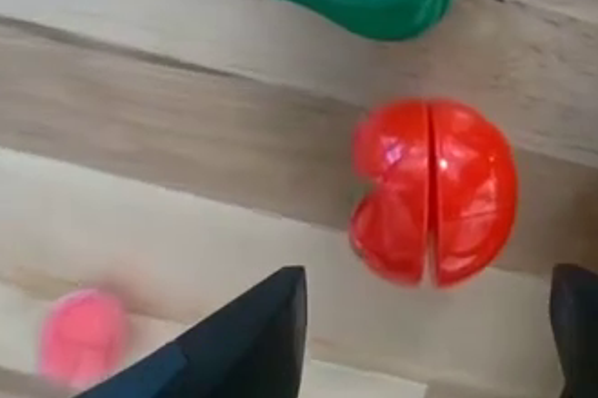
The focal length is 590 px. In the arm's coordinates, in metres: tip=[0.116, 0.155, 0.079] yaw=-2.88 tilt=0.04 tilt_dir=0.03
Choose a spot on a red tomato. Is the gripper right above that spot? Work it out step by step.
Red tomato: at (431, 151)
Where the gripper would land: (430, 205)
Gap right in the picture ~ 0.000 m
Gap up in the picture ~ 0.011 m
Picture right, in the arm's axes = (cos(yaw), sin(yaw)) = (cos(-2.88), sin(-2.88)) = (-0.966, -0.259)
Picture up, in the arm's axes = (-sin(yaw), cos(yaw)) = (0.259, -0.966)
Move = gap right * picture right + gap up * picture up = 0.000 * (-0.966, -0.259) + 0.011 * (0.259, -0.966) = (0.003, -0.011) m
Target = tip + move = (0.116, 0.155) + (0.003, -0.011) = (0.119, 0.144) m
Length of the move = sqrt(0.003**2 + (-0.011)**2) = 0.011 m
Lined up (within 0.02 m)? 0.011 < 0.02, so yes
